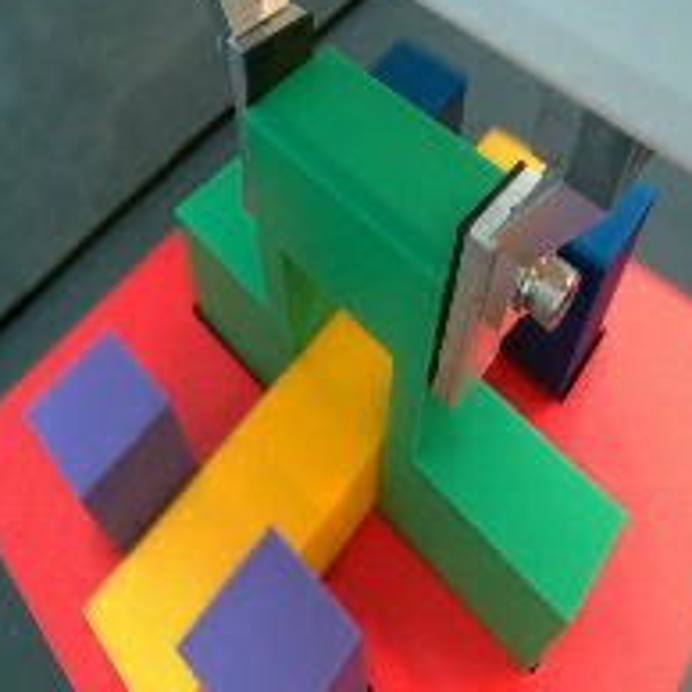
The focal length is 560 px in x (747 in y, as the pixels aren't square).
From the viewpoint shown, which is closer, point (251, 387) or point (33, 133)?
point (251, 387)

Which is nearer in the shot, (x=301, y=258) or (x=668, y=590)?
(x=301, y=258)

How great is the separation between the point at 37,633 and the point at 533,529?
0.21 meters

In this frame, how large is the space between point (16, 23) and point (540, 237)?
0.32m

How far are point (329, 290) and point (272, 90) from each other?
41mm

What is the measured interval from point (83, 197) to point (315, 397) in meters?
0.22

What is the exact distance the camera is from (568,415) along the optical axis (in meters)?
0.20

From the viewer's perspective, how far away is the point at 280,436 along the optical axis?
17.2cm

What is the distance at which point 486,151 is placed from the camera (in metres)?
0.23

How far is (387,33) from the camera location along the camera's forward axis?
411 mm

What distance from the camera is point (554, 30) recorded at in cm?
6.4

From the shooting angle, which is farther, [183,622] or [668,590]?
[668,590]

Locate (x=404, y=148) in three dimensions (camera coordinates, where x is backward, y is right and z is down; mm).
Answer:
(-134, 14, -35)

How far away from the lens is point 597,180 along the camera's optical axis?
0.09 meters

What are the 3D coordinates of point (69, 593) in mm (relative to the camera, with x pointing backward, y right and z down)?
(-181, -93, 63)

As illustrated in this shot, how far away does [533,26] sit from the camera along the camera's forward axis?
0.07 m

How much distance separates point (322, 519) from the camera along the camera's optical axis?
0.16 m
